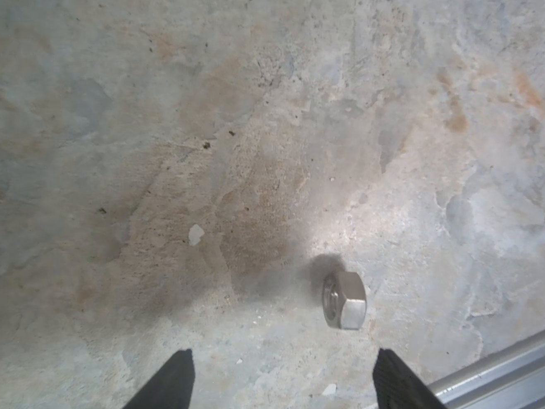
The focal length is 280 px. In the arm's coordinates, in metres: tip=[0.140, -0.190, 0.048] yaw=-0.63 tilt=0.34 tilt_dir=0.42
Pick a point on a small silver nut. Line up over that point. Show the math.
Small silver nut: pixel (343, 285)
Spot straight below the gripper: (265, 294)
Error right in the picture ≈ 0.035 m
Error up in the picture ≈ 0.008 m
Picture right, in the arm's axes = (cos(yaw), sin(yaw)) = (cos(-0.63), sin(-0.63)) = (0.808, -0.589)
Picture up, in the arm's axes = (-sin(yaw), cos(yaw)) = (0.589, 0.808)
Move = error right × picture right + error up × picture up = 0.035 × (0.808, -0.589) + 0.008 × (0.589, 0.808) = (0.033, -0.014) m
Goal = tip + move = (0.140, -0.190) + (0.033, -0.014) = (0.173, -0.204) m
Length of the move = √(0.033² + (-0.014)²) = 0.036 m
Lined up already (within 0.02 m)? 0.036 ≥ 0.02, so no
